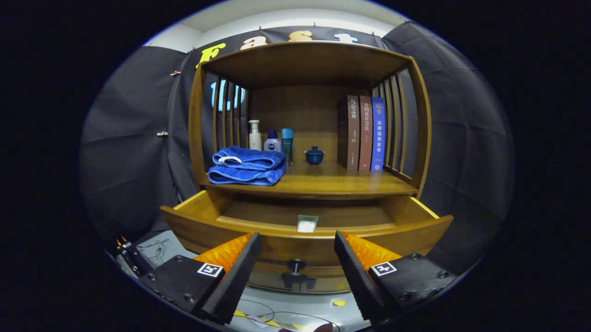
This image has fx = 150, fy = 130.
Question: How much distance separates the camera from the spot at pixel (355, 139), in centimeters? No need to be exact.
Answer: ~42 centimeters

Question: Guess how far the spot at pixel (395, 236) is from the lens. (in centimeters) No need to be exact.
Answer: ~15 centimeters

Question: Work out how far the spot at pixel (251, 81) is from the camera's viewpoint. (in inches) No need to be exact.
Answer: ~18 inches

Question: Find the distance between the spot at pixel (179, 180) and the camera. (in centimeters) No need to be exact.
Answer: ~101 centimeters

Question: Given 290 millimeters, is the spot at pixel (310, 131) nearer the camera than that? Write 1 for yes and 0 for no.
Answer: 0

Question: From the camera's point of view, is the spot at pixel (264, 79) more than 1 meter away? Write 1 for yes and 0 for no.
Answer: 0

